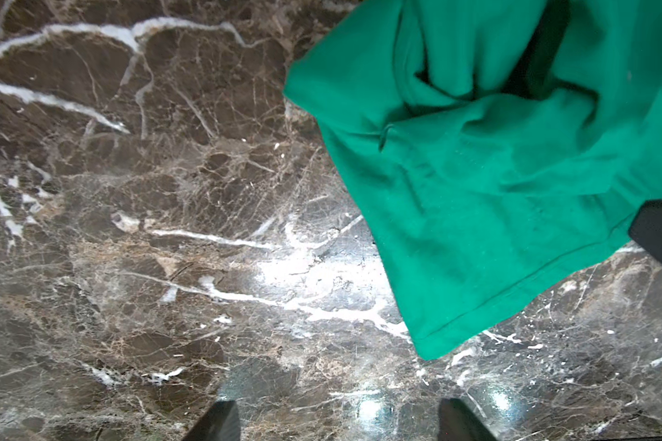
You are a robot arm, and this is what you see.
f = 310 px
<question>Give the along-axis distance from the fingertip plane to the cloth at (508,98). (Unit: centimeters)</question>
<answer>10.4 cm ahead.</answer>
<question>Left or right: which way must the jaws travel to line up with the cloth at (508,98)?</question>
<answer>right</answer>
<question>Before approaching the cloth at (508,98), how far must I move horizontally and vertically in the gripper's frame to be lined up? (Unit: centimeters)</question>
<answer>It's 8.6 cm to the right and 7.9 cm up.</answer>
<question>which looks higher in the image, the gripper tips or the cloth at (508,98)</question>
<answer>In the image, the cloth at (508,98) appears higher than the gripper tips.</answer>
